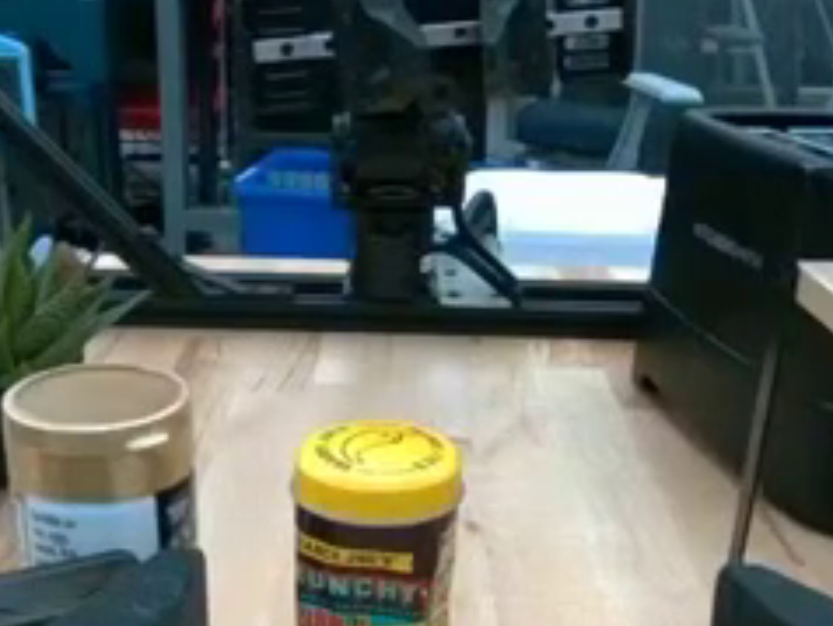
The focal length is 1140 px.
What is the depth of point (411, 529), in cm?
31.4
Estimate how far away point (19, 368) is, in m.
0.504
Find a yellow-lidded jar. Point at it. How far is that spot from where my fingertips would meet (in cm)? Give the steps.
Where the fingertips would meet: pixel (473, 609), depth ≈ 10.9 cm
Yellow-lidded jar: pixel (376, 470), depth ≈ 31.5 cm
Forward = object depth - fingertip depth = 31.5 - 10.9 = 20.6 cm
Right of the fingertips ≈ -0.7 cm
Down from the fingertips ≈ -0.3 cm
Total distance = √(forward² + right² + down²) = √(20.6² + (-0.7)² + (-0.3)²) = 20.6 cm
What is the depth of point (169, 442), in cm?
34.5
